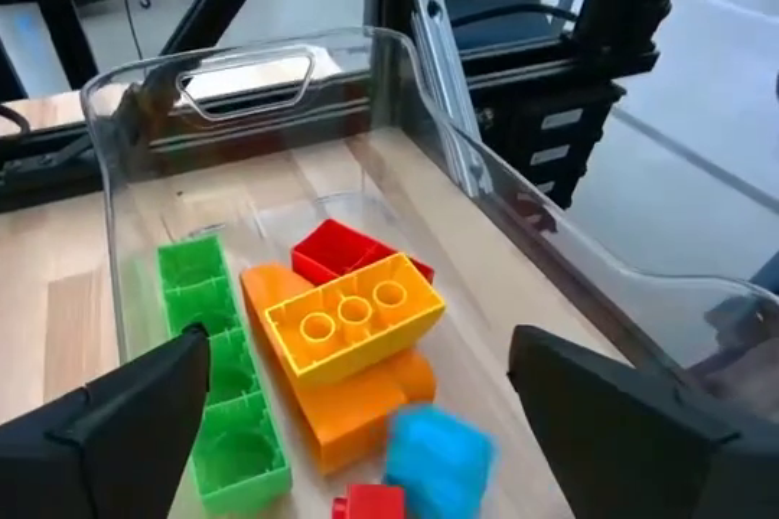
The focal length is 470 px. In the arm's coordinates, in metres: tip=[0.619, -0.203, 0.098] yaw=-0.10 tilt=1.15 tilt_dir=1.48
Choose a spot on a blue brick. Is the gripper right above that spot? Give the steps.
Blue brick: at (436, 447)
Where the gripper would land: (356, 473)
Offset right in the picture ≈ 0.026 m
Offset up in the picture ≈ 0.004 m
Picture right, in the arm's axes = (cos(yaw), sin(yaw)) = (cos(-0.10), sin(-0.10)) = (0.995, -0.100)
Picture up, in the arm's axes = (-sin(yaw), cos(yaw)) = (0.100, 0.995)
Move = offset right × picture right + offset up × picture up = 0.026 × (0.995, -0.100) + 0.004 × (0.100, 0.995) = (0.026, 0.001) m
New position = tip + move = (0.619, -0.203) + (0.026, 0.001) = (0.645, -0.202) m
Length of the move = √(0.026² + 0.001²) = 0.026 m
Lined up (within 0.02 m)? 0.026 ≥ 0.02, so no
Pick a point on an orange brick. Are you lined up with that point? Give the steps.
Orange brick: at (354, 317)
Where the gripper would land: (356, 473)
Offset right in the picture ≈ 0.001 m
Offset up in the picture ≈ 0.051 m
Picture right, in the arm's axes = (cos(yaw), sin(yaw)) = (cos(-0.10), sin(-0.10)) = (0.995, -0.100)
Picture up, in the arm's axes = (-sin(yaw), cos(yaw)) = (0.100, 0.995)
Move = offset right × picture right + offset up × picture up = 0.001 × (0.995, -0.100) + 0.051 × (0.100, 0.995) = (0.006, 0.051) m
New position = tip + move = (0.619, -0.203) + (0.006, 0.051) = (0.625, -0.152) m
Length of the move = √(0.006² + 0.051²) = 0.051 m
Lined up (within 0.02 m)? 0.051 ≥ 0.02, so no
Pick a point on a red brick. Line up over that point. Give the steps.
Red brick: at (339, 250)
Where the gripper would land: (356, 473)
Offset right in the picture ≈ -0.004 m
Offset up in the picture ≈ 0.106 m
Picture right, in the arm's axes = (cos(yaw), sin(yaw)) = (cos(-0.10), sin(-0.10)) = (0.995, -0.100)
Picture up, in the arm's axes = (-sin(yaw), cos(yaw)) = (0.100, 0.995)
Move = offset right × picture right + offset up × picture up = -0.004 × (0.995, -0.100) + 0.106 × (0.100, 0.995) = (0.007, 0.106) m
New position = tip + move = (0.619, -0.203) + (0.007, 0.106) = (0.626, -0.097) m
Length of the move = √(0.007² + 0.106²) = 0.106 m
Lined up before the move (within 0.02 m)? 0.106 ≥ 0.02, so no
